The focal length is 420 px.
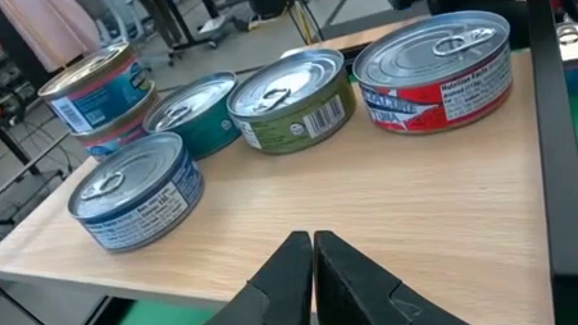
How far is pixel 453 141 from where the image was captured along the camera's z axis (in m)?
0.22

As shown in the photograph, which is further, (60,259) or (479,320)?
(60,259)

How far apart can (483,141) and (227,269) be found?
0.14 m

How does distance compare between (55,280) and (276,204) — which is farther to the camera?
(55,280)

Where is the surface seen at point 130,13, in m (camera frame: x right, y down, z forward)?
(-1.646, -1.542, 4.260)

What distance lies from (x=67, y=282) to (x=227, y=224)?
117 millimetres

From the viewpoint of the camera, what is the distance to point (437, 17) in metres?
0.27

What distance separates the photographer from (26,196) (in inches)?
114.52

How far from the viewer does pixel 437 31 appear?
0.841ft

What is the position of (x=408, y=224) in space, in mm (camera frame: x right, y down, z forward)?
(52, 27, 184)

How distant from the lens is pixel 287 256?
0.09 m

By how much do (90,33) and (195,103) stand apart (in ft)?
14.91

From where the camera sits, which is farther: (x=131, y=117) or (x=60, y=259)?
(x=131, y=117)

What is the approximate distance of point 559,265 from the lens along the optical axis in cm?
11.0

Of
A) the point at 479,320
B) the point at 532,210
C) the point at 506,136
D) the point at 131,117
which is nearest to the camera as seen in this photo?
the point at 479,320

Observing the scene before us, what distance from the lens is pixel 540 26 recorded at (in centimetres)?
21.1

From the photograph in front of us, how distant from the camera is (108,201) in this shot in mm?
249

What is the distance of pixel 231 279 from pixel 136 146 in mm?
148

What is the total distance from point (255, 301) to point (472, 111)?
18.9cm

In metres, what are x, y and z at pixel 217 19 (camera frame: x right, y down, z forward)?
(-0.793, -1.566, 4.571)

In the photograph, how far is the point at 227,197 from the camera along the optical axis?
0.851 feet

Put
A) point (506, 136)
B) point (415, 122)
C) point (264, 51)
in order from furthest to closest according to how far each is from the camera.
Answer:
point (264, 51) > point (415, 122) > point (506, 136)

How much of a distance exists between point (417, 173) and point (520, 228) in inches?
2.28
